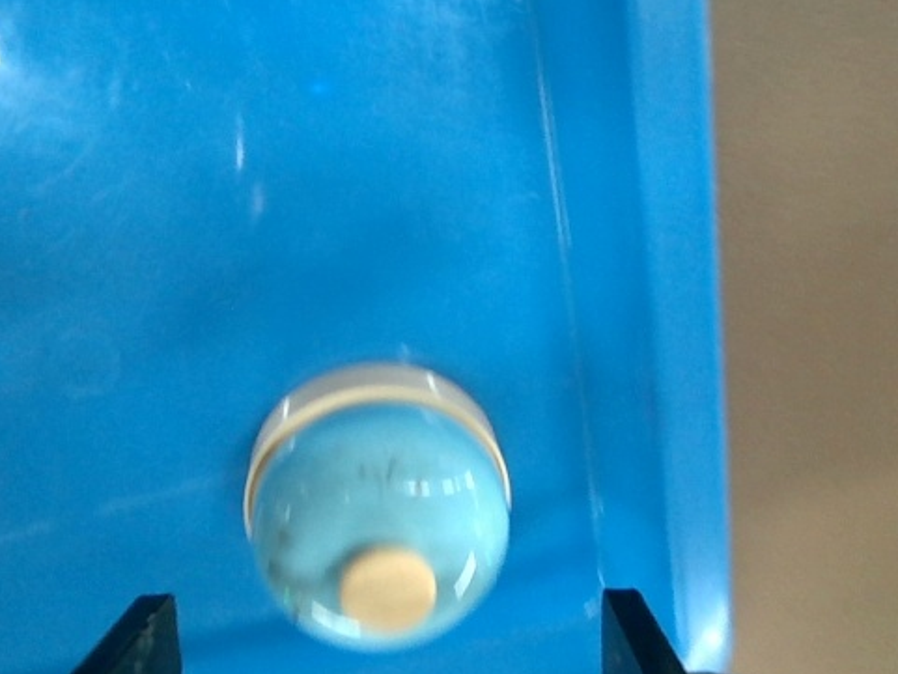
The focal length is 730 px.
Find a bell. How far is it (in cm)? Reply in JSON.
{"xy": [379, 499], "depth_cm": 14.5}
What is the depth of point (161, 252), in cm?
15.9
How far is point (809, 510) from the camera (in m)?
0.208
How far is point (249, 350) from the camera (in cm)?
17.0
